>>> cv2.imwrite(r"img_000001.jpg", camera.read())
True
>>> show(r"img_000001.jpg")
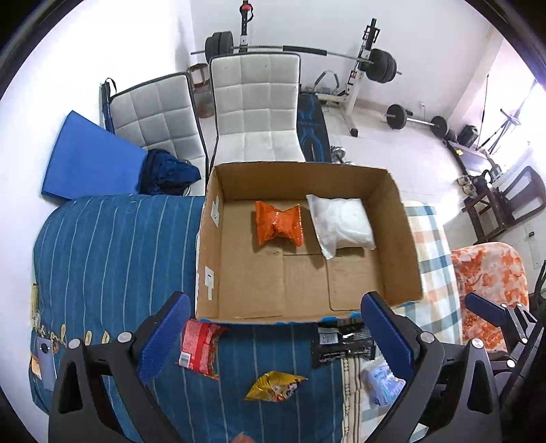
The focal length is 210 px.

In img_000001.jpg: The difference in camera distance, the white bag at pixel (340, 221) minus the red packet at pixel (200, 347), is 65 mm.
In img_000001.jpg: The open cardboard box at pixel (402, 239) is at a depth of 324 mm.
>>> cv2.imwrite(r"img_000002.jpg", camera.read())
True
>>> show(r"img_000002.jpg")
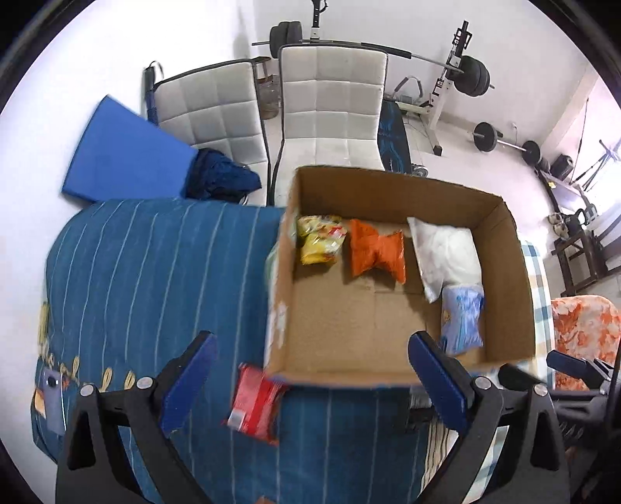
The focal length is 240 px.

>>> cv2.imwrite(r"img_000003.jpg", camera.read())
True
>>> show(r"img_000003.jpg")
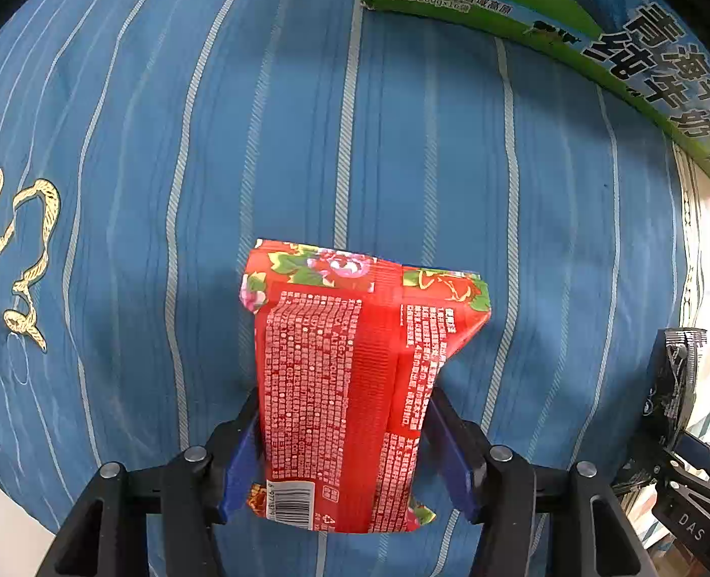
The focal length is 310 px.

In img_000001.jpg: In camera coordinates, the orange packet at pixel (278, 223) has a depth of 368 mm.
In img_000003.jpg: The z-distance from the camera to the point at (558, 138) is 128 mm.
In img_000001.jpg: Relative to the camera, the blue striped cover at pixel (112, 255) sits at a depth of 361 mm.
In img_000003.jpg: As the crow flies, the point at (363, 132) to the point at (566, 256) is 120 mm.
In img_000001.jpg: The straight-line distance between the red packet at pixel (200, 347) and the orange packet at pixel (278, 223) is 255 mm.
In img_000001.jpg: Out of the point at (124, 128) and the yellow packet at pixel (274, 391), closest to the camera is the yellow packet at pixel (274, 391).
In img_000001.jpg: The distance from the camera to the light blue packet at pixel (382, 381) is 271 mm.
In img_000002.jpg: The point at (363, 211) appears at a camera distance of 364 mm.
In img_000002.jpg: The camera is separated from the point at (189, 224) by 378 mm.
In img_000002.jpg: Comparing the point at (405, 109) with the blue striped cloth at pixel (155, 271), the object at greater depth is the point at (405, 109).
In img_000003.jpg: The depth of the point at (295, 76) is 121 mm.
